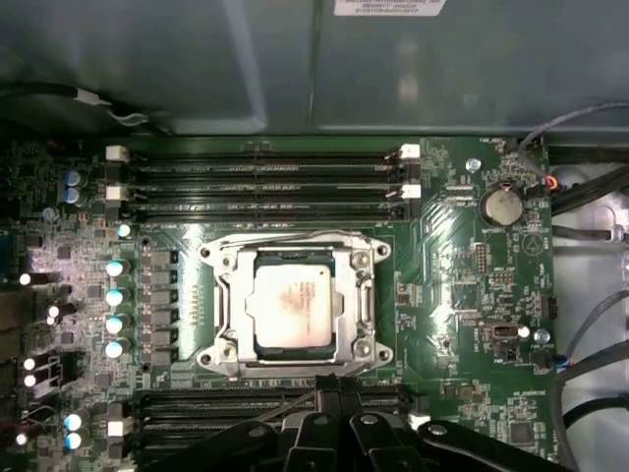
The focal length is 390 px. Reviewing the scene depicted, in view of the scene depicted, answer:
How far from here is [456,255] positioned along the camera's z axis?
21.2 cm

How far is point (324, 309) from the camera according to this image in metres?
0.20

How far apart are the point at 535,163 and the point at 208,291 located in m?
0.19

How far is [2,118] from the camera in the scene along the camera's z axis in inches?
6.50

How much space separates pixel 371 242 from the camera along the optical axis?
20.9cm

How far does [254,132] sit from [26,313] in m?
0.15

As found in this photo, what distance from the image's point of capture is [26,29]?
0.12 m

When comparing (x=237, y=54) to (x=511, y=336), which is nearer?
(x=237, y=54)

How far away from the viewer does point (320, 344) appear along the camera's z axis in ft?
0.66

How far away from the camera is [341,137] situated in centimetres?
21.1

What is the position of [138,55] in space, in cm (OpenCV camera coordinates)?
(-6.3, -6.6, 13.7)

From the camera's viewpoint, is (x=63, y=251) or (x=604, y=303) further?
(x=63, y=251)

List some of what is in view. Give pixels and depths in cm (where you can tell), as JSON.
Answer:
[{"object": "thin wire lever", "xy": [286, 237]}, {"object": "cpu cover", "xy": [228, 308], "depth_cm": 20.1}]

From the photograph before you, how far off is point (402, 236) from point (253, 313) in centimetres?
8.9

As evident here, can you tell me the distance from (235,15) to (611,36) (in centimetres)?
11.8

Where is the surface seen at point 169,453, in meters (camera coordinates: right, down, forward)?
(-0.074, 0.109, 0.197)

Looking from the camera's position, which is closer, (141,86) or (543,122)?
(141,86)

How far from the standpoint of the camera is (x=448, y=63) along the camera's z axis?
0.14 metres
